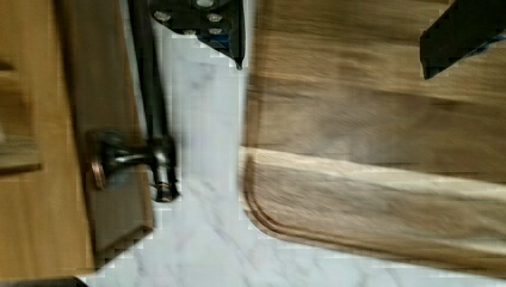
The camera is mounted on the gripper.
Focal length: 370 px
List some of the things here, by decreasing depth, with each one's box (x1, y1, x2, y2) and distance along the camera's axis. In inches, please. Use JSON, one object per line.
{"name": "wooden cutting board", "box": [243, 0, 506, 276], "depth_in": 14.4}
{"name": "dark bronze handle", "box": [88, 0, 179, 202], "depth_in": 12.2}
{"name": "wooden drawer", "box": [0, 0, 153, 280], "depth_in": 11.4}

